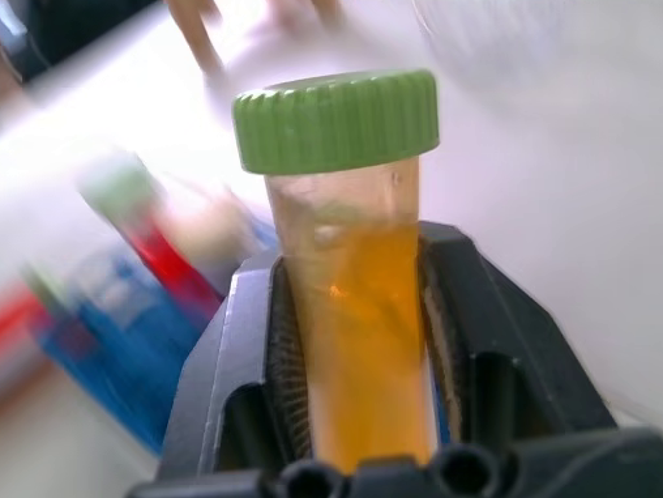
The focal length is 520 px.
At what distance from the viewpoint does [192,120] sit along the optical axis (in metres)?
0.570

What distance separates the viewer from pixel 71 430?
0.961 ft

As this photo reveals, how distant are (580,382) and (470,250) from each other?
0.026m

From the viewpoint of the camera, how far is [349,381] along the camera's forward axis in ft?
0.299

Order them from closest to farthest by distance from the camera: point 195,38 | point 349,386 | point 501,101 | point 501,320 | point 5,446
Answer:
point 501,320 → point 349,386 → point 5,446 → point 501,101 → point 195,38

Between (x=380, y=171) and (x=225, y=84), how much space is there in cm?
58.9

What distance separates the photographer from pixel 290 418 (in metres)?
0.070

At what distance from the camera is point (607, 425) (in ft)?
0.197

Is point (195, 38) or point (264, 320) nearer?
point (264, 320)

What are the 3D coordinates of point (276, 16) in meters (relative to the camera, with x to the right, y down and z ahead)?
(-0.076, -0.322, 0.694)

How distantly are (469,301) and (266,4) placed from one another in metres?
0.744

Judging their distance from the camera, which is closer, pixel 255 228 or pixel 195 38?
pixel 255 228

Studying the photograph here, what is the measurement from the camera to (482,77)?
1.433 feet

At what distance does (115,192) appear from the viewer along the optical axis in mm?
250

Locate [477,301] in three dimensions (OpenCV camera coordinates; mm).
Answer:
(20, 7, 71)

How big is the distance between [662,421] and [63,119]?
736mm

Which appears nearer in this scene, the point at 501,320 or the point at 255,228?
the point at 501,320

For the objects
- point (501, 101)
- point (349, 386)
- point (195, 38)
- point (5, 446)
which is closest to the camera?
point (349, 386)

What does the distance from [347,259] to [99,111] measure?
2.275ft

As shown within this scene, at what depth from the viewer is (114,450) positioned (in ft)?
0.909

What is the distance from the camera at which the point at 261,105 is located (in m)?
0.072

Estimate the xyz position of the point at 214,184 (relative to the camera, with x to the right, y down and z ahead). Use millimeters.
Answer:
(-105, -58, 457)

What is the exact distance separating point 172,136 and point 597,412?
1.818 feet
